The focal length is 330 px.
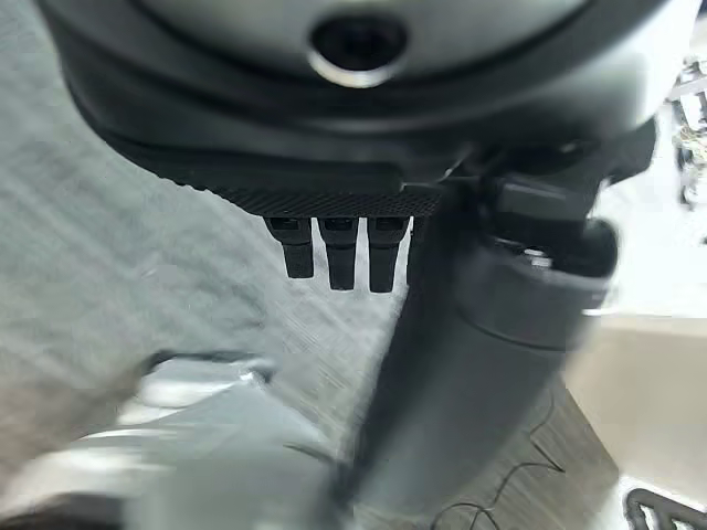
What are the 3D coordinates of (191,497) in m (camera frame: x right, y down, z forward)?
(-0.098, 0.121, 0.184)

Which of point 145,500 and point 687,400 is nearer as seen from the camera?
point 145,500

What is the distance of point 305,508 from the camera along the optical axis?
17.1 cm

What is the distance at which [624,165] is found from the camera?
0.180 feet

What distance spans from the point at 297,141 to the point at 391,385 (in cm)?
4.8

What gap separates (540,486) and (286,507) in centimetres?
121.5

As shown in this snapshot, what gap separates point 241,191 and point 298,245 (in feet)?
0.289

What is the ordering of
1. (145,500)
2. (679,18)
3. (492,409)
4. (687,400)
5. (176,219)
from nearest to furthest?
(679,18)
(492,409)
(145,500)
(176,219)
(687,400)

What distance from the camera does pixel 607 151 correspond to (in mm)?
52

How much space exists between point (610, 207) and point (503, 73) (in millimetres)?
1538

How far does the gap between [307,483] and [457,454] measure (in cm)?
14.9

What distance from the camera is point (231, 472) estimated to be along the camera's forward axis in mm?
197

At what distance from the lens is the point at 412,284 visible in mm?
63

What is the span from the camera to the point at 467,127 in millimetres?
48

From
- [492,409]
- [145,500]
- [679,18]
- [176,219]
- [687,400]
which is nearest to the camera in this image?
[679,18]

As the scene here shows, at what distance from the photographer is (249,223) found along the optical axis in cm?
53.4

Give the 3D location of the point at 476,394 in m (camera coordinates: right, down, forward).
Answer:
(0.020, 0.022, 0.062)

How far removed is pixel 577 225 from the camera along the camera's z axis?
5.3 centimetres

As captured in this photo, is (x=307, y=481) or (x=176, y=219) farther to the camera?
(x=176, y=219)

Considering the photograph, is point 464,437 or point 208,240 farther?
point 208,240

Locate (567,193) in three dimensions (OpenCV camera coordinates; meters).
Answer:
(0.030, -0.013, 0.050)

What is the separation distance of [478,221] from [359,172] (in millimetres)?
21

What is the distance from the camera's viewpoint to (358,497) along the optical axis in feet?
0.273
